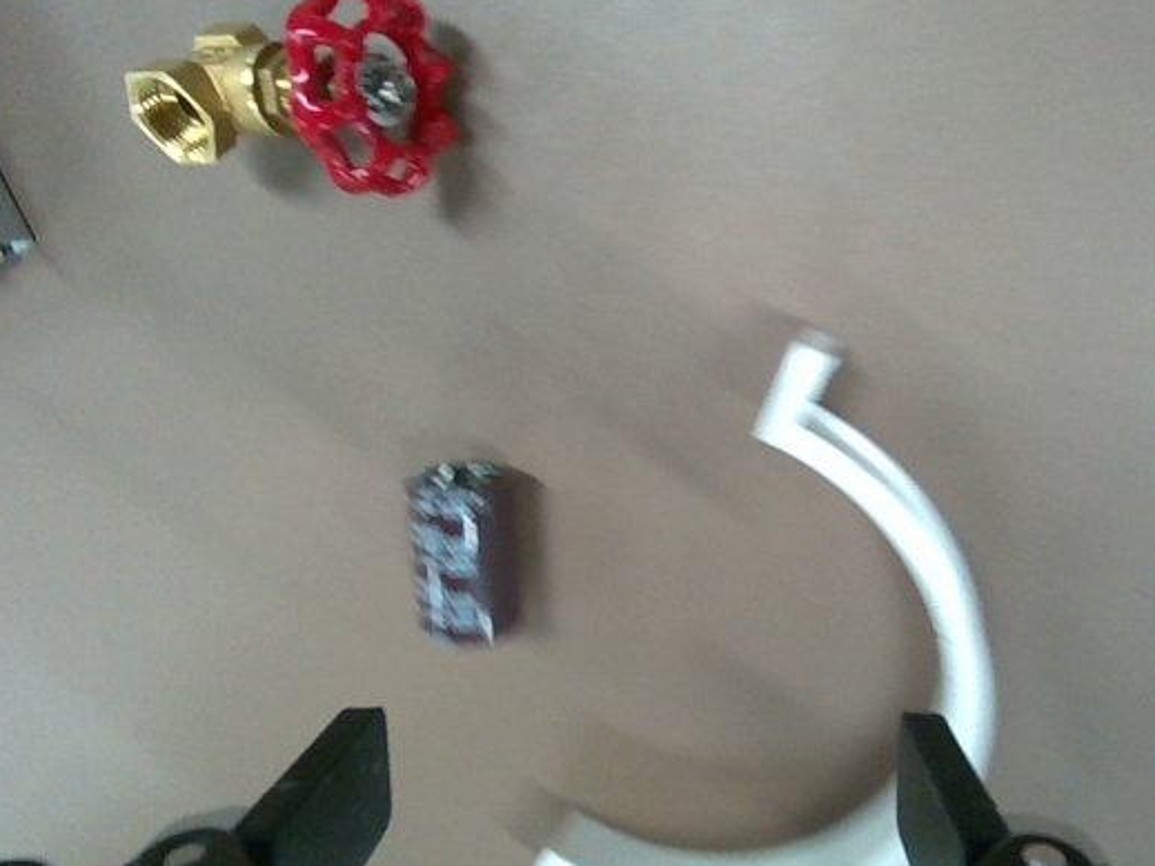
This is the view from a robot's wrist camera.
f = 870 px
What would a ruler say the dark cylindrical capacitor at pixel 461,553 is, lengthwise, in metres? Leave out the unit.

0.051

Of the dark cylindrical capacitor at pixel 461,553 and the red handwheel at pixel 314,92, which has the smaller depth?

red handwheel

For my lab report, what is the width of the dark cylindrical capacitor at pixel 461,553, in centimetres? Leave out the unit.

3.0

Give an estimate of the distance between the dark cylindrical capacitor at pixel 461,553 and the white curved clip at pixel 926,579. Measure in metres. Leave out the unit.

0.121

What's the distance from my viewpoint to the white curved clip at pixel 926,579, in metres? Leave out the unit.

0.208

